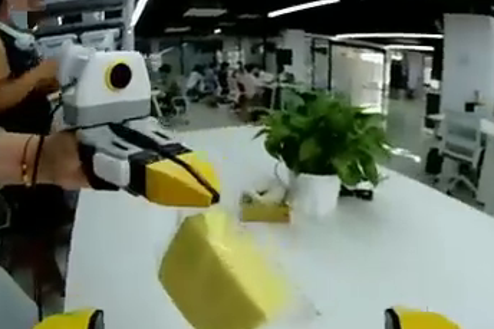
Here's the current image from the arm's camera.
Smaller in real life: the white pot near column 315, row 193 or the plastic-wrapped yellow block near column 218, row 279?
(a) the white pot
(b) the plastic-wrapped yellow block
(b) the plastic-wrapped yellow block
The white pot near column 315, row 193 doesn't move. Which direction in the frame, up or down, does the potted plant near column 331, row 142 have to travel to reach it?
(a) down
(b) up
(a) down
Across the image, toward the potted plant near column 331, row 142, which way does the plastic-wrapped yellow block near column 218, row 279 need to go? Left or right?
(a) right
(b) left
(a) right
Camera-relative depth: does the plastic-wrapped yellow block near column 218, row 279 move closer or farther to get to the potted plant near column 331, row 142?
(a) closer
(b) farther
(b) farther
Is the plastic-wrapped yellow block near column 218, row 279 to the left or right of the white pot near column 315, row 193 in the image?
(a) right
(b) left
(b) left
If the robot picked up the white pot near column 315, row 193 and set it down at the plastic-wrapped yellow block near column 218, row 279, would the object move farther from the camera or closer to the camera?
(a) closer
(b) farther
(a) closer
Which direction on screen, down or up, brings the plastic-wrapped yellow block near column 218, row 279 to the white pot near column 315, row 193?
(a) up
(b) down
(a) up
